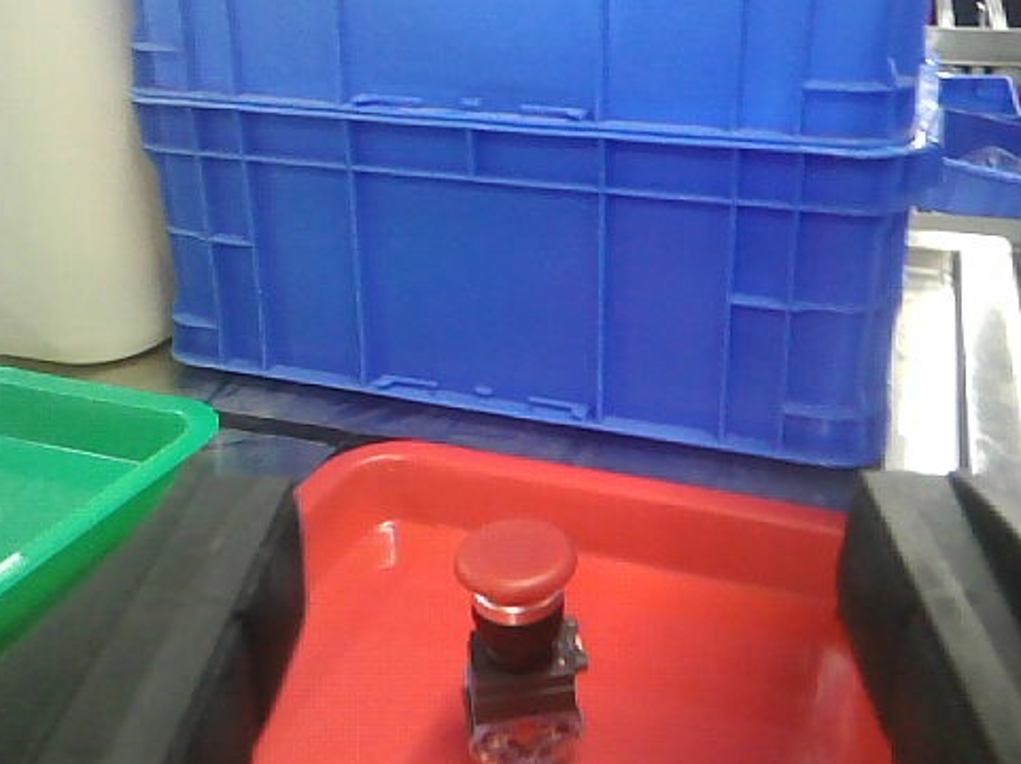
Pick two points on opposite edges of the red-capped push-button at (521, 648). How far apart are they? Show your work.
True size ≈ 3.6 cm
Endpoints: (469, 652), (582, 644)
Apparent size = √((582 - 469)² + (652 - 644)²) = 113 px
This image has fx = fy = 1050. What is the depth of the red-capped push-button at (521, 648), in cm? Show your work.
Distance from the camera = focal length × true size / apparent size = 1050 × 3.6 / 113 = 33.5 cm
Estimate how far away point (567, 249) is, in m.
0.522
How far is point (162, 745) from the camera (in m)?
0.073
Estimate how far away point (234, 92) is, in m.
0.553
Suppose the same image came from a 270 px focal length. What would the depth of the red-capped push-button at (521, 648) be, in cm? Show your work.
Distance from the camera = focal length × true size / apparent size = 270 × 3.6 / 113 = 8.6 cm
